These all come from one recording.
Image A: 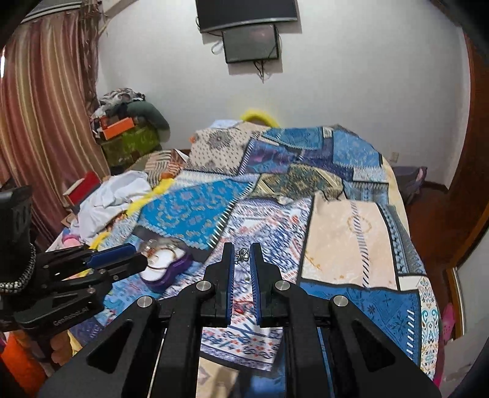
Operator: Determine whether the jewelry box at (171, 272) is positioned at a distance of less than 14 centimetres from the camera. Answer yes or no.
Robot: no
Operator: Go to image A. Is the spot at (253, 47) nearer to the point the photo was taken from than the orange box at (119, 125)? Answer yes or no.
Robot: yes
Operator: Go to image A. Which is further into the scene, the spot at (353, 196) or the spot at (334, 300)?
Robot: the spot at (353, 196)
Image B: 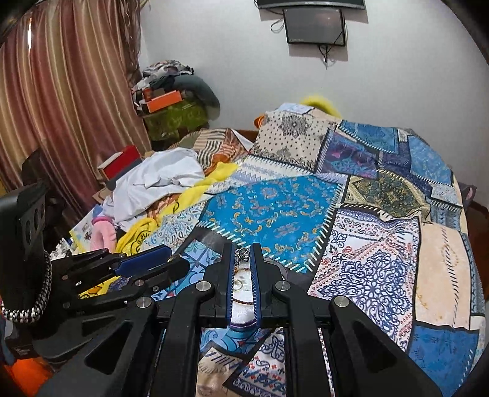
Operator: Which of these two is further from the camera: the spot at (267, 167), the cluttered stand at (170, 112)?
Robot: the cluttered stand at (170, 112)
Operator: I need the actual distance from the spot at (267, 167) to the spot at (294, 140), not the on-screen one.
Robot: 12.1 centimetres
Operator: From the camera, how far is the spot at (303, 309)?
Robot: 6.2 centimetres
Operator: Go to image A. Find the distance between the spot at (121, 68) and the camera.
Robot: 133.3 centimetres
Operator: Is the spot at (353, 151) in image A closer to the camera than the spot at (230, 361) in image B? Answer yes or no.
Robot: no
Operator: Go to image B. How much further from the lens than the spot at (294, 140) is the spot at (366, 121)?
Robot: 54.7 centimetres
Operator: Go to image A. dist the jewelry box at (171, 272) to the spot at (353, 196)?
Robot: 46.9 centimetres
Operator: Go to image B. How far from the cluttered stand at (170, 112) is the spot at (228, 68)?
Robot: 60.8 centimetres
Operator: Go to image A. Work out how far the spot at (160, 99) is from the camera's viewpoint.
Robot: 150.2 centimetres
